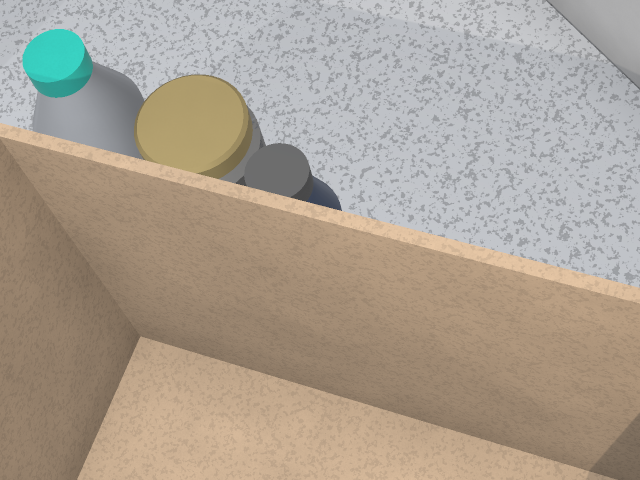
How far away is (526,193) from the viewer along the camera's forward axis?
713 mm

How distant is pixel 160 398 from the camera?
2.249 ft

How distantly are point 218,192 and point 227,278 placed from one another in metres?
0.09

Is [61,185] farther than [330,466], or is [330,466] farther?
[330,466]

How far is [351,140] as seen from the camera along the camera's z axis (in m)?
0.74

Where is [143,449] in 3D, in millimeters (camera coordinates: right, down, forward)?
(-95, 112, 674)

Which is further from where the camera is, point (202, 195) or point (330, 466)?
point (330, 466)

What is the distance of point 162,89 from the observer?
1.994 feet

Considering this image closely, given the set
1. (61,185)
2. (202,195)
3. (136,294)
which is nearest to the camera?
(202,195)

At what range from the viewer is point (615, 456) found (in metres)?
0.60

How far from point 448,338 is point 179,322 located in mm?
173

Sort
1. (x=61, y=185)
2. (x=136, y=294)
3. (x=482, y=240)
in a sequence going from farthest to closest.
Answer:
1. (x=482, y=240)
2. (x=136, y=294)
3. (x=61, y=185)

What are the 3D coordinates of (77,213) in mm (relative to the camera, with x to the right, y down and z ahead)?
(-108, -12, 561)

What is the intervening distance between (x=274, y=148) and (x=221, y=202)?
8.9 centimetres

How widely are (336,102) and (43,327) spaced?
0.25 metres

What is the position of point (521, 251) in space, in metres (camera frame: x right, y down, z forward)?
(0.112, 0.006, 0.697)

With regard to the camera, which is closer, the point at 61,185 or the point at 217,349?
the point at 61,185

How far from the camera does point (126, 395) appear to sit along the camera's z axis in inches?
27.13

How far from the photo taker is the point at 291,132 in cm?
75.4

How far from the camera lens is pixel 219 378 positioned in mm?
686

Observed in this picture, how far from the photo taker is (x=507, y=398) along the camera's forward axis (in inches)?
22.82

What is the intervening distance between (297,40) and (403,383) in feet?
0.86

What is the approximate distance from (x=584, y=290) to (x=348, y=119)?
1.073 feet
